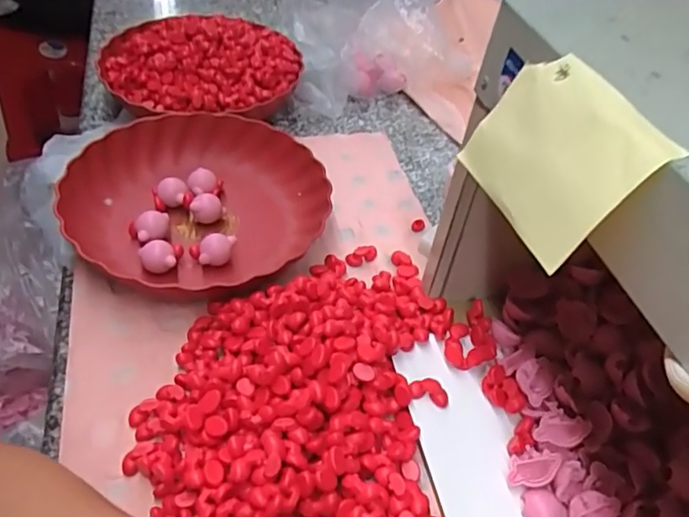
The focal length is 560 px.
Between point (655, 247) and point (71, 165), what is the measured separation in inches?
19.61

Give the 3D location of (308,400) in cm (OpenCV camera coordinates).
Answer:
(-2.5, 9.8, 38.4)

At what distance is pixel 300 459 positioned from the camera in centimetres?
37.1

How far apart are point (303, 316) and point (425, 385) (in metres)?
0.109

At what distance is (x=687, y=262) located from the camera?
22.6cm

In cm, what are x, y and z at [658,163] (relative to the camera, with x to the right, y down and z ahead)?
(12.4, -3.7, 22.0)

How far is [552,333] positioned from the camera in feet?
1.521

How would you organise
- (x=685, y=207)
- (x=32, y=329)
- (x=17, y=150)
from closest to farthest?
1. (x=685, y=207)
2. (x=32, y=329)
3. (x=17, y=150)

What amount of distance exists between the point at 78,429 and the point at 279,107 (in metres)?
0.450

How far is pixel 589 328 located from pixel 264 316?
0.262 meters

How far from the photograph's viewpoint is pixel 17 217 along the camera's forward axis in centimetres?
112.9

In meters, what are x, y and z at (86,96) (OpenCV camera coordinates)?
(-0.334, -0.211, 0.721)

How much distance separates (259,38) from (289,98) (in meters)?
0.097

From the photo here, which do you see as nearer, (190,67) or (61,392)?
(61,392)

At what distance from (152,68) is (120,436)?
0.442m

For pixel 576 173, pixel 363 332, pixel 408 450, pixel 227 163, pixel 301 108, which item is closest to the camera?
pixel 576 173

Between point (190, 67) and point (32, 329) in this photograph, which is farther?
point (32, 329)

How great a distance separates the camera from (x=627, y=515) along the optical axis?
36.7 cm

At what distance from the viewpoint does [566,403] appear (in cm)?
41.3

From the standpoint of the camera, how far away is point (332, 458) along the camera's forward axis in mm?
365

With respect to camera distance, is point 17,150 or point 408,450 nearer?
point 408,450

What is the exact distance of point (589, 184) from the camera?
0.784ft

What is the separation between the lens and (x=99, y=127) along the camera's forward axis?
669mm
